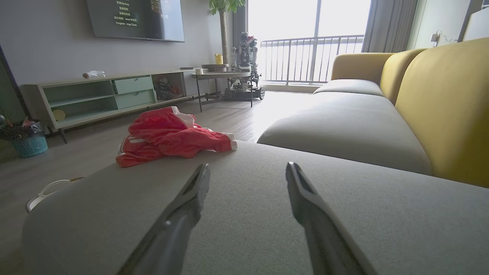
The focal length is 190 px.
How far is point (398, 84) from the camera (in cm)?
126.7
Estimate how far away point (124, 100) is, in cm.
200.7
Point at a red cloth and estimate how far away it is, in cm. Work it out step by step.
Position in the image: (167, 135)
Edge pixels: (169, 106), (176, 155)
Size in the image = sqrt((176 - 169)^2 + (155 - 106)^2) = 49 px
Physical size ≈ 12.6 cm
Depth = focal length * physical size / size in the image = 190 * 12.6 / 49 = 48.9 cm
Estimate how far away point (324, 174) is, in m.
0.375
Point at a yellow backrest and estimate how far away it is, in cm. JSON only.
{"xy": [442, 105], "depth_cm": 57.9}
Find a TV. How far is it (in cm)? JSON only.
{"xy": [135, 19], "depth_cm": 218.9}
